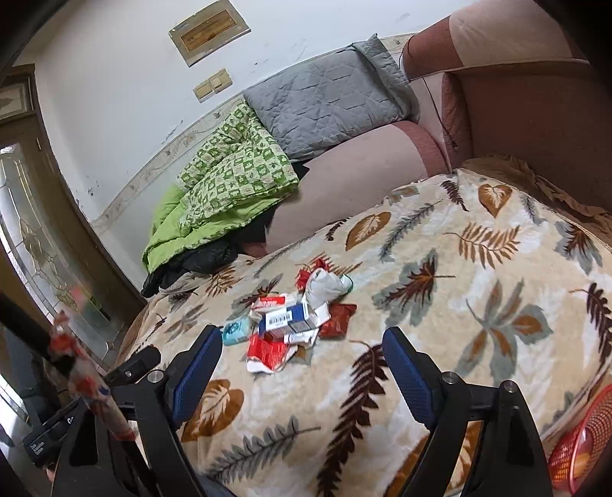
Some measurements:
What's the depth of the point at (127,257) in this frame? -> Roughly 1150 mm.
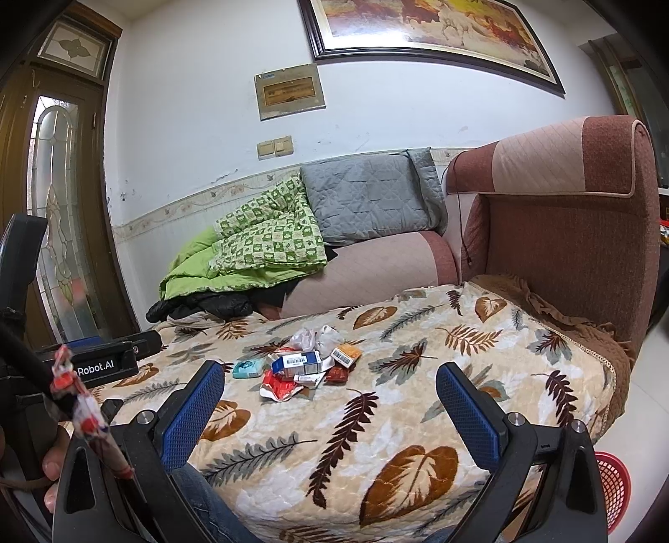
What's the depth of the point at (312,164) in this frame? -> Roughly 1003 mm.
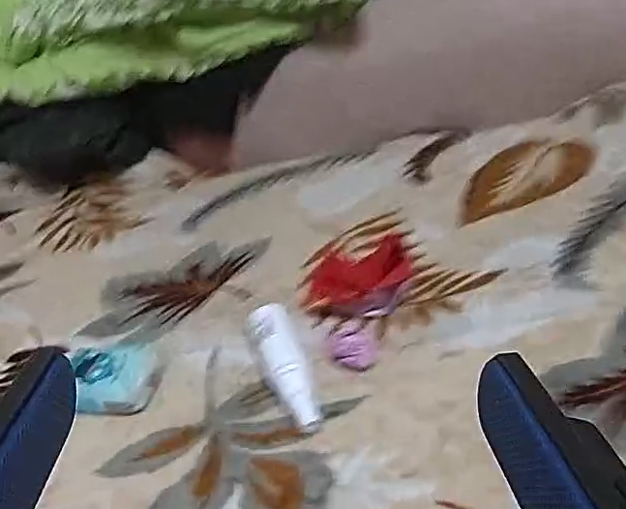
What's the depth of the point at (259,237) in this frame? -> Roughly 550 mm.
